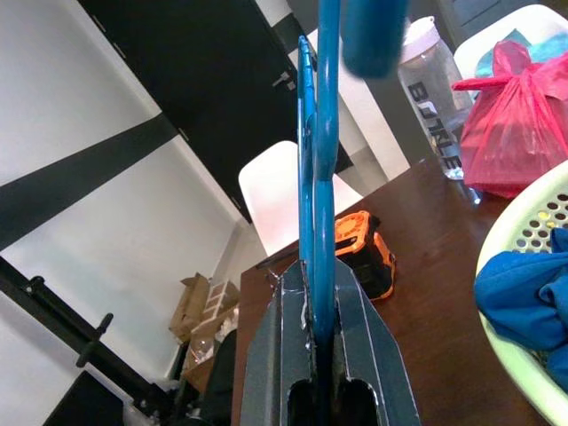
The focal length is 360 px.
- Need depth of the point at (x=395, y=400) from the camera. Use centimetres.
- 6.2 centimetres
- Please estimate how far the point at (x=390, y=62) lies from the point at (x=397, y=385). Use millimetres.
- 74 millimetres
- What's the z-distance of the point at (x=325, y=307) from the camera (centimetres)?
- 7.6 centimetres
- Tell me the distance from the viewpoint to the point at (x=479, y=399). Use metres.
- 0.258 metres
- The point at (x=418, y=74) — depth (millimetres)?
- 470 millimetres
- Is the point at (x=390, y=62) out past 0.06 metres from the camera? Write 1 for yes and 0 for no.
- 1
